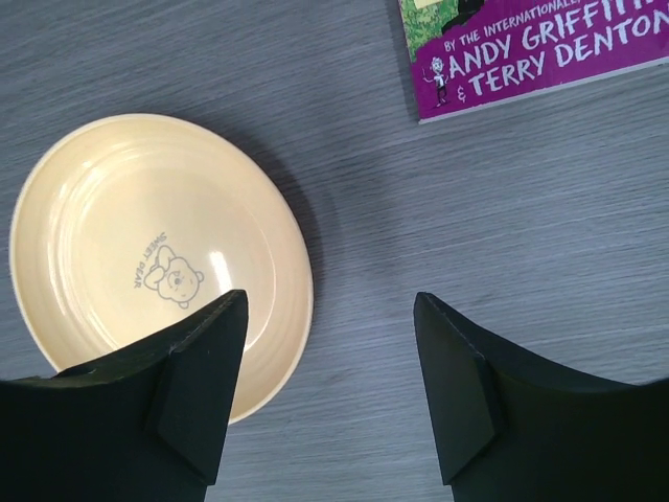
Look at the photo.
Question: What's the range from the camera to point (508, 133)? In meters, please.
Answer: 0.22

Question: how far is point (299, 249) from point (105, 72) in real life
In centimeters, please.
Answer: 17

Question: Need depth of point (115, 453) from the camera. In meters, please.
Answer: 0.06

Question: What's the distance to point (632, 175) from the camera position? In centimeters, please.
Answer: 21

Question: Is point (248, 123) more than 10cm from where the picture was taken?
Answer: Yes

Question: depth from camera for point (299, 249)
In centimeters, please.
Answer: 22

